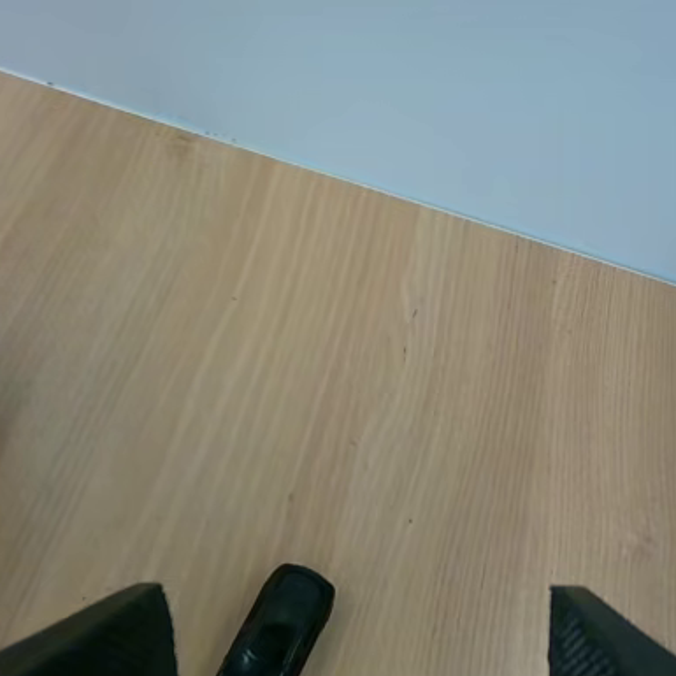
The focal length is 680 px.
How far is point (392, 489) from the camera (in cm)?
30.6
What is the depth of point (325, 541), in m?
0.288
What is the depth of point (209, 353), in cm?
31.2
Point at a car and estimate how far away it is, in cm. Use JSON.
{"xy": [267, 654], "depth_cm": 24.5}
